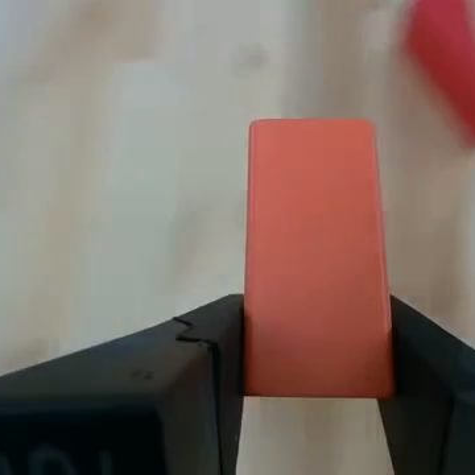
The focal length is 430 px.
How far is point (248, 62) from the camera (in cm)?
22.0
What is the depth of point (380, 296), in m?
0.090
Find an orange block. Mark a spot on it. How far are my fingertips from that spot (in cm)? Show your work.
Where the fingertips would meet: at (303, 316), depth ≈ 11.0 cm
Orange block: at (317, 292), depth ≈ 9.1 cm
Forward = object depth - fingertip depth = 9.1 - 11.0 = -1.9 cm
Right of the fingertips ≈ 0.1 cm
Down from the fingertips ≈ -0.8 cm
Total distance = sqrt(forward^2 + right^2 + down^2) = sqrt((-1.9)^2 + 0.1^2 + (-0.8)^2) = 2.1 cm
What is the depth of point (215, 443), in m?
0.069
